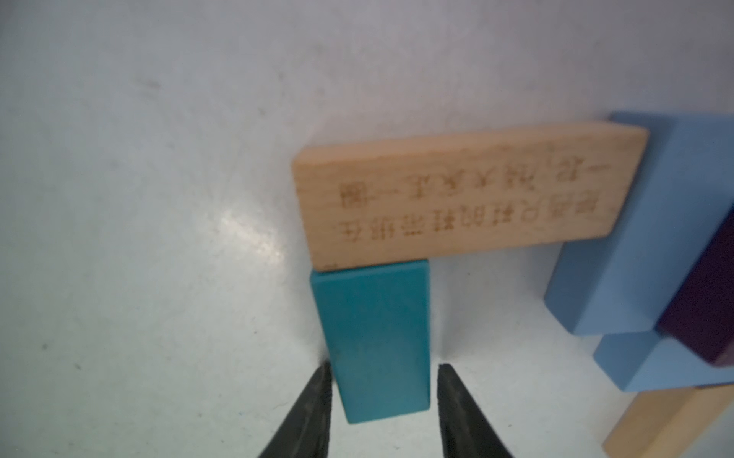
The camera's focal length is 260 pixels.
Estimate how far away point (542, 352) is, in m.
0.106
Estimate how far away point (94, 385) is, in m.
0.088
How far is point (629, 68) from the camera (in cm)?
6.1
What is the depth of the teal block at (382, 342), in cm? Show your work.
Real span ~ 2.9 cm
Edge pixels: (327, 348), (430, 337)
Apparent span = sqrt((430 - 327)**2 + (348 - 337)**2) = 104 px
Depth = focal length * real span / apparent span = 260 * 2.9 / 104 = 7.2 cm
